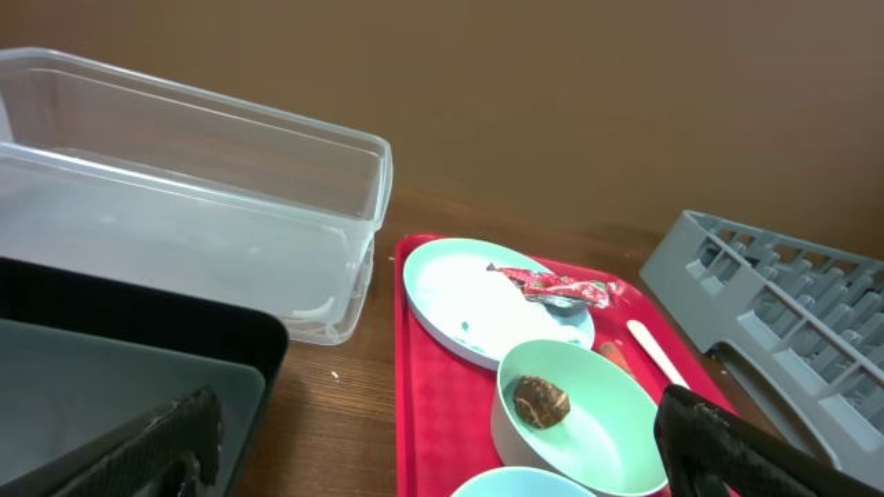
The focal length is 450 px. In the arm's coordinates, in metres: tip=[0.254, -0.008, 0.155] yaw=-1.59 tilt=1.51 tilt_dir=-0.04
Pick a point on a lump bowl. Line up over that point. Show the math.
Lump bowl: at (580, 413)
Where the gripper would land: below the image
Error right in the image ≈ 0.154 m
Error up in the image ≈ 0.158 m
Image right, in the arm's axes = (cos(yaw), sin(yaw)) = (cos(-1.59), sin(-1.59)) = (-0.019, -1.000)
Image up, in the arm's axes = (-sin(yaw), cos(yaw)) = (1.000, -0.019)
Move = error right × image right + error up × image up = 0.154 × (-0.019, -1.000) + 0.158 × (1.000, -0.019) = (0.155, -0.157) m
New position = tip + move = (0.254, -0.008) + (0.155, -0.157) = (0.409, -0.165) m
Length of the move = √(0.155² + (-0.157)²) = 0.221 m
Lined up already (within 0.02 m)? 0.221 ≥ 0.02, so no
